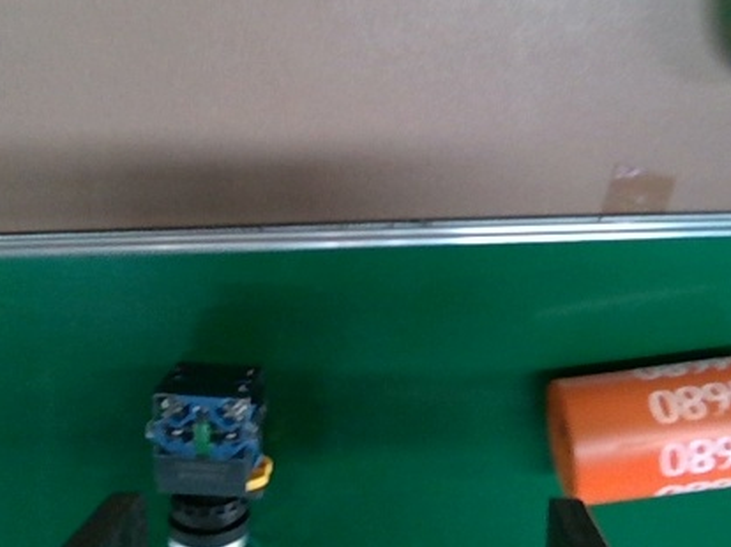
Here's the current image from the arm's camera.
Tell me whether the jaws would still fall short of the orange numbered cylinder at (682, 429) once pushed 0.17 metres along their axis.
no
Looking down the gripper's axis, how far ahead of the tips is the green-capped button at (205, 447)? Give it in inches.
roughly 2.7 inches
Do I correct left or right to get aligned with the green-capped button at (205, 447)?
left
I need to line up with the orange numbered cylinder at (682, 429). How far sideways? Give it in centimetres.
right by 11.0 centimetres
